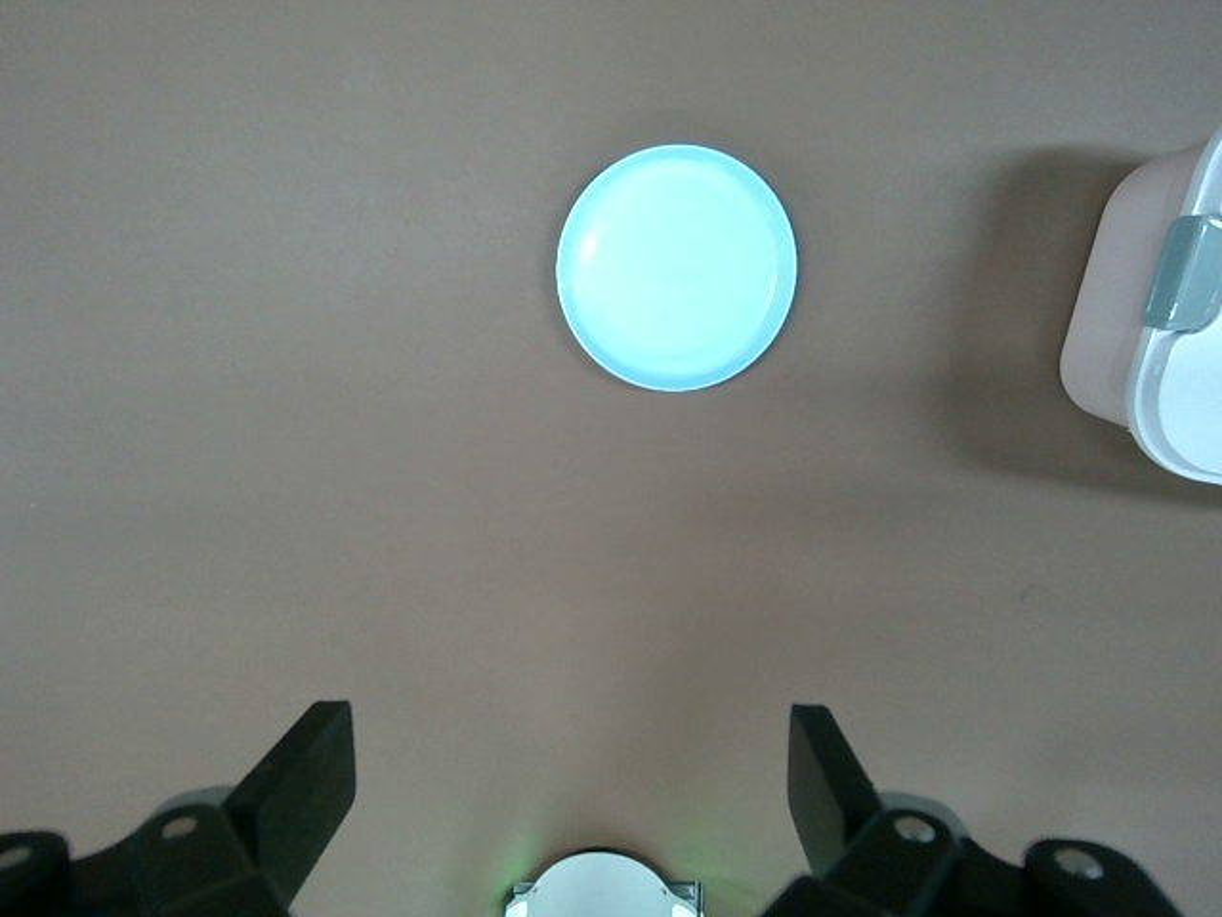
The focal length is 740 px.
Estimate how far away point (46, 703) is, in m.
0.70
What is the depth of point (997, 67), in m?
0.55
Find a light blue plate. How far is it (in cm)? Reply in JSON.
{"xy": [676, 258], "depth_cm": 58.2}
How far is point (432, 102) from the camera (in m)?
0.57
